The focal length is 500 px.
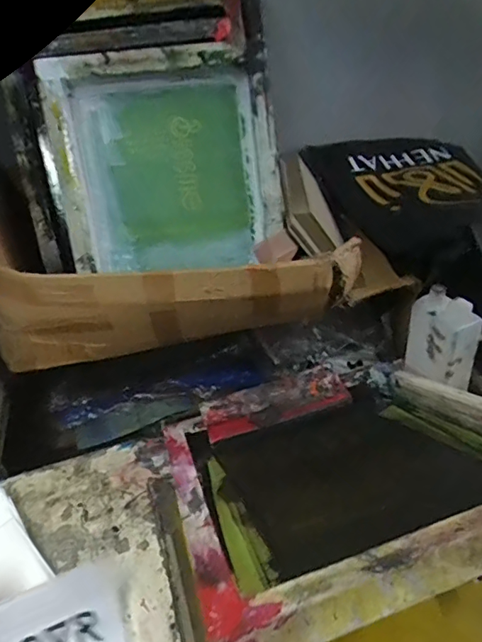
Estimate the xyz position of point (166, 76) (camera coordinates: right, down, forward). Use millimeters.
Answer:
(-121, -398, 804)

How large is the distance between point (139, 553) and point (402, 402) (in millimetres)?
455

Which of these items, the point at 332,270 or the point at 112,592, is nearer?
the point at 112,592

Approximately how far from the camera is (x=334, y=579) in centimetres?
37.2

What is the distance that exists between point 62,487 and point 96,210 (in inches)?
18.32

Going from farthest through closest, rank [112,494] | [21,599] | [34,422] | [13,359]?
[34,422]
[13,359]
[112,494]
[21,599]

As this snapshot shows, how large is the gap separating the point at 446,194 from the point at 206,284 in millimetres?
576

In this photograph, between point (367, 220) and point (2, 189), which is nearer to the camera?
point (2, 189)

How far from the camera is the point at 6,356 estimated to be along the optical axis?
0.865 m

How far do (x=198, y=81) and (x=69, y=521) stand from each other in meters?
0.727

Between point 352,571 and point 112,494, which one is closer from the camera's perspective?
point 352,571

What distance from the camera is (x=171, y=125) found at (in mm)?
853

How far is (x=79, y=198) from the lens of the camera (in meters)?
0.826

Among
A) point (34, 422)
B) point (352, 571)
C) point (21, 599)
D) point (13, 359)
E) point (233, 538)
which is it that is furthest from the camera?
point (34, 422)

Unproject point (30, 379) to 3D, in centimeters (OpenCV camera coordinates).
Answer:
(-44.5, 12.4, 104.9)

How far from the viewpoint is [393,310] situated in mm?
1062

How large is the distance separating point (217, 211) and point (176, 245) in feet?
0.318

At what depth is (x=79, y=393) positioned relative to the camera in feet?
3.541

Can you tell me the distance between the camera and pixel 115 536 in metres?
0.728

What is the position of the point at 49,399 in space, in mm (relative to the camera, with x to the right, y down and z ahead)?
(-413, 169, 1067)

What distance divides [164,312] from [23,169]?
360mm

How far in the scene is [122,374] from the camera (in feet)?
3.630

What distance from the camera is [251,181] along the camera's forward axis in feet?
2.895
